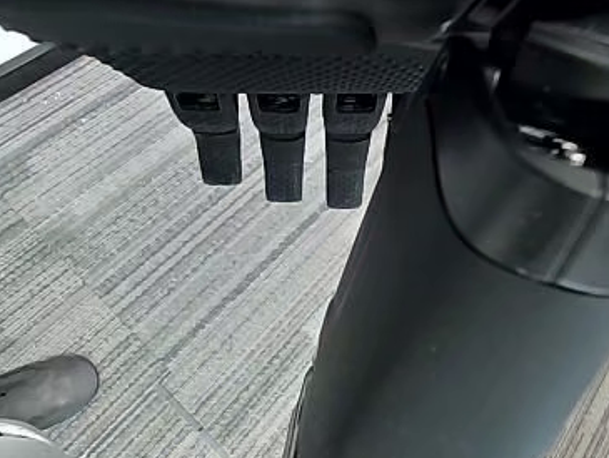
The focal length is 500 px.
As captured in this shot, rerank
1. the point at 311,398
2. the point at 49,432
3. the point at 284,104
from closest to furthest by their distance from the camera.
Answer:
the point at 311,398
the point at 284,104
the point at 49,432

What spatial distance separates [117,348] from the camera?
0.584 meters

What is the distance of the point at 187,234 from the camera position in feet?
2.059

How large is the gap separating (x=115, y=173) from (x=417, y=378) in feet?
1.916

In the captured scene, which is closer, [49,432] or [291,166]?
[291,166]

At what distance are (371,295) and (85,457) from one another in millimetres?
585

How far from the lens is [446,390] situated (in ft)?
0.232

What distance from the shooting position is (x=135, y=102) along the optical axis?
61.7 cm

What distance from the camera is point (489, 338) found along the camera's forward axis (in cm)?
6.3

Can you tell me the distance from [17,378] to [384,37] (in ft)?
1.903

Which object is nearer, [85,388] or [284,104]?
[284,104]

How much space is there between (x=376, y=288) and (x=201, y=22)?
0.042 meters

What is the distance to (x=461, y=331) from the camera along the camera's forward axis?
6.4 cm

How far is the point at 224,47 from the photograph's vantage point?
59mm

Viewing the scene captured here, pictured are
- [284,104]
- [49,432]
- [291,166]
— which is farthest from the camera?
[49,432]

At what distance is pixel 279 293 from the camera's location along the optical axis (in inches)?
26.41

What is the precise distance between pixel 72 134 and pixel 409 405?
0.595m

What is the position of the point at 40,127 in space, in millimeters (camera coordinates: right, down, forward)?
(-292, -113, 571)

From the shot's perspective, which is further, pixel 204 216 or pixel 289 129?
pixel 204 216

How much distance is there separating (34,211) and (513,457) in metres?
0.584

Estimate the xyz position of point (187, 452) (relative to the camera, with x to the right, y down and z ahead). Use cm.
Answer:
(-13.0, 24.7, 60.6)

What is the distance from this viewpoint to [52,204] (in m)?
0.569

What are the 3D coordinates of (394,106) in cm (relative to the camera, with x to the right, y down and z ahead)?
(1.4, -2.0, 7.9)
